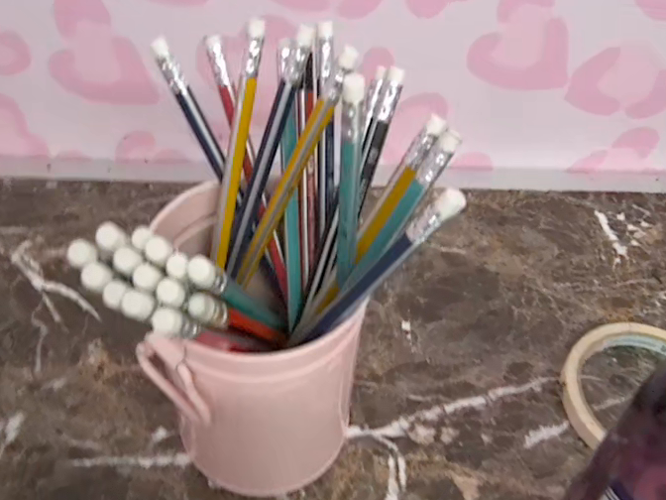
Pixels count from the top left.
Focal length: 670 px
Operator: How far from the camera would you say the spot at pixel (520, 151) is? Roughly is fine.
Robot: 20 in
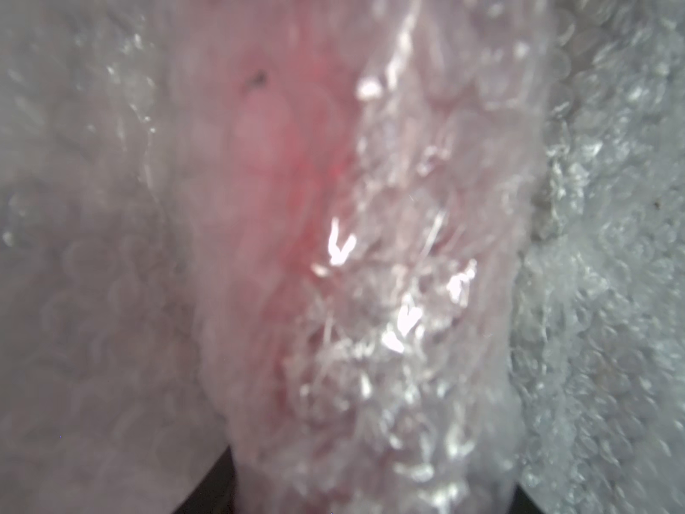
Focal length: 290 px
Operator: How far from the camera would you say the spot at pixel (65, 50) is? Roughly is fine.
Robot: 3 in
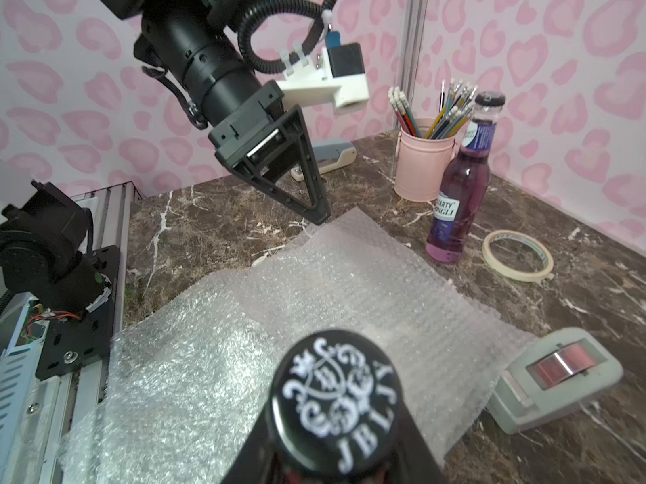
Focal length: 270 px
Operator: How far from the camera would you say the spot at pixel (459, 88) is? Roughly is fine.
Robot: 17 in
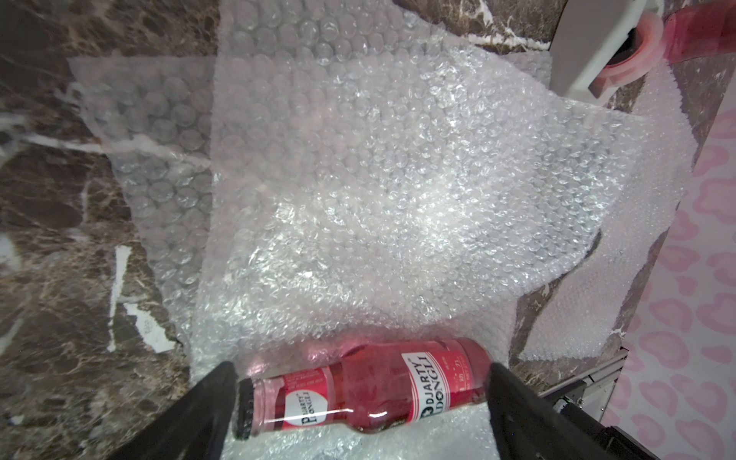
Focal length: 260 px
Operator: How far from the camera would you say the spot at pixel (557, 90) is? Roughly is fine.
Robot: 8 in
